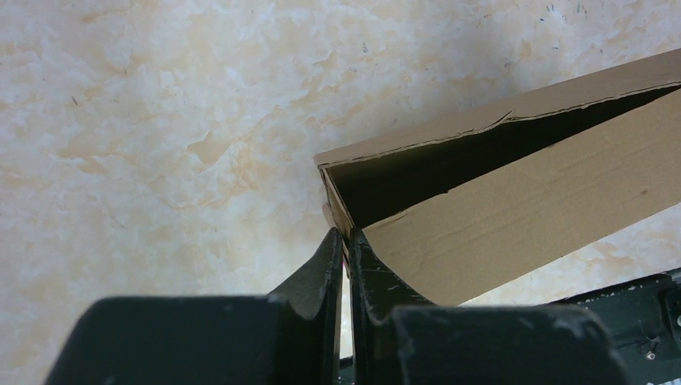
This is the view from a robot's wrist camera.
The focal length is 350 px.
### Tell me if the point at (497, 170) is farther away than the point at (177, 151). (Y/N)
N

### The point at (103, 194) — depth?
0.338 m

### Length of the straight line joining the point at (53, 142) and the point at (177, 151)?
0.117 m

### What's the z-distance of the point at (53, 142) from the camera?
0.333 m

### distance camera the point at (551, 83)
0.374 m

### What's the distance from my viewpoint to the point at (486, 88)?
0.368 m

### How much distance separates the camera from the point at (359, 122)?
0.358 m

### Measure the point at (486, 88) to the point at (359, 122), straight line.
0.142 m

